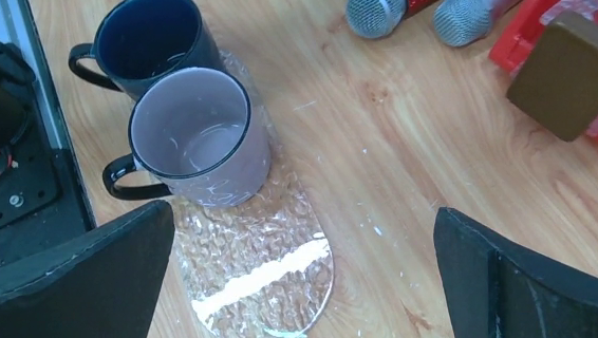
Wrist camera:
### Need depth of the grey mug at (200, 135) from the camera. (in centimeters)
approximately 40.2 centimeters

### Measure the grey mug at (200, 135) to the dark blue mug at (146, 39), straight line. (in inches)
approximately 3.8 inches

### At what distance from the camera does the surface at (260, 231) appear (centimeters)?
approximately 37.8 centimeters

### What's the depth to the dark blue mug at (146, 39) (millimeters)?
approximately 402 millimeters

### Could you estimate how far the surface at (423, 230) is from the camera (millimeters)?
approximately 357 millimeters

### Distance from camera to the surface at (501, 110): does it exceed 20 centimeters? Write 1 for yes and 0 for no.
1

